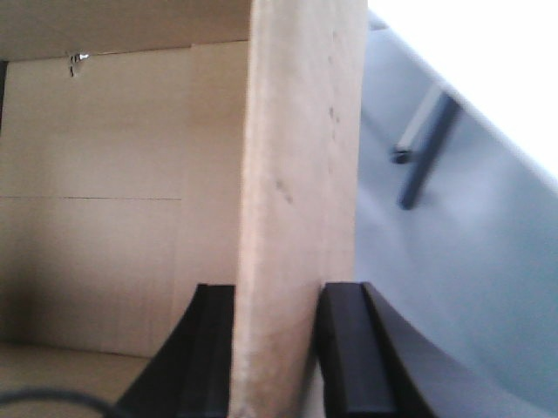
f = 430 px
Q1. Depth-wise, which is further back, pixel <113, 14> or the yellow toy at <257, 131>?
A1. Not in the image

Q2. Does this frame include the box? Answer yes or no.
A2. Yes

